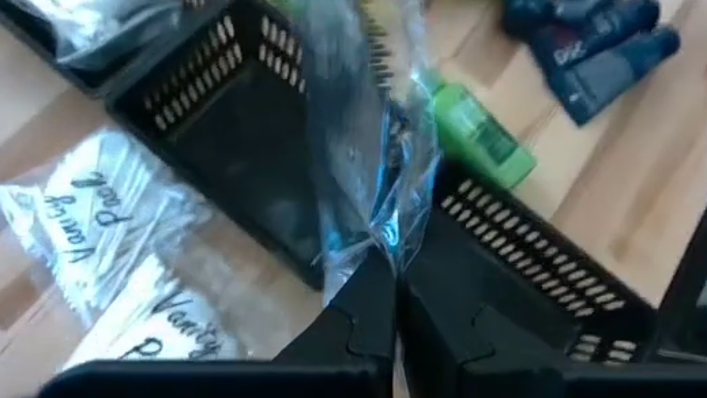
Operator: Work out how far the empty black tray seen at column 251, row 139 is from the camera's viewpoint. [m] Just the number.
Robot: 0.295
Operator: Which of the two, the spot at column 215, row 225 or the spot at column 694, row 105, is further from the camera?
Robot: spot at column 694, row 105
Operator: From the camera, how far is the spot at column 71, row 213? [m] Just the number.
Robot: 0.242
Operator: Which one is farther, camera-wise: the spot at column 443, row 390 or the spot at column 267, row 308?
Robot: spot at column 267, row 308
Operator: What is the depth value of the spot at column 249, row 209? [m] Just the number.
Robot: 0.280
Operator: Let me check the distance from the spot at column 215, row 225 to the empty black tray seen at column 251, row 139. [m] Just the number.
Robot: 0.062
